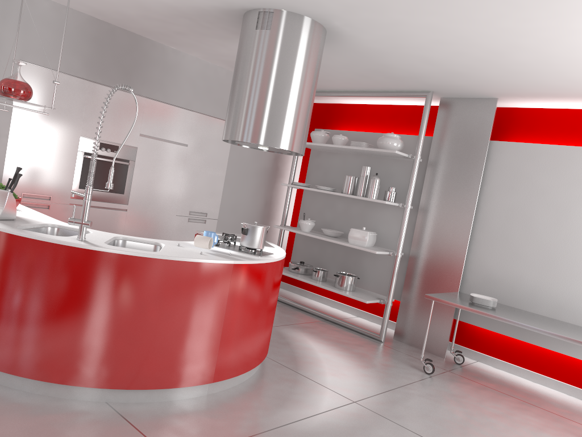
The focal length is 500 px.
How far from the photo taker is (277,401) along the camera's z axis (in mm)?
3295

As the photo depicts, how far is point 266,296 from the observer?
11.5 ft

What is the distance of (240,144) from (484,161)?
2456mm

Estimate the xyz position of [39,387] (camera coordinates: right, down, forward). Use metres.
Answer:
(-1.40, 0.94, 2.81)

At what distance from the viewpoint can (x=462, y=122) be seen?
5076 mm

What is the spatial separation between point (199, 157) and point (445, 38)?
3.12m

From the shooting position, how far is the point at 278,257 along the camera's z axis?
11.9 ft

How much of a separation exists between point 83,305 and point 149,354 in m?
0.46

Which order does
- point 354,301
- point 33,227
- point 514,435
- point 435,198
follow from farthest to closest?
point 354,301
point 435,198
point 514,435
point 33,227

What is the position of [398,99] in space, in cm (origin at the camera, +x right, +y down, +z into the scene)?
(123, -135, 574)

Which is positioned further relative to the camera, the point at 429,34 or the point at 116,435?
the point at 429,34

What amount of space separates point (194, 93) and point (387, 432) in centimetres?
397

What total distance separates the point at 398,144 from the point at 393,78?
71 centimetres

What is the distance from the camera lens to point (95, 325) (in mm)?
2775

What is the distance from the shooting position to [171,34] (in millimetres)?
4720

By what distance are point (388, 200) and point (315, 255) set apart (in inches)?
55.1

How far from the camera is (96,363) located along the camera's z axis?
2797 mm

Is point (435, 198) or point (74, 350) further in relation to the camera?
point (435, 198)

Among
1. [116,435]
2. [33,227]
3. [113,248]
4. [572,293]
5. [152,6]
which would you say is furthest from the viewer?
[572,293]

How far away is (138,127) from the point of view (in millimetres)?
5114

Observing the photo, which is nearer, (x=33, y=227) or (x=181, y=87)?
(x=33, y=227)

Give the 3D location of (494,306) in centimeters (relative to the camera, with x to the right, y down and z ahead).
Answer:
(174, 76, 432)

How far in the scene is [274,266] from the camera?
3.53 meters
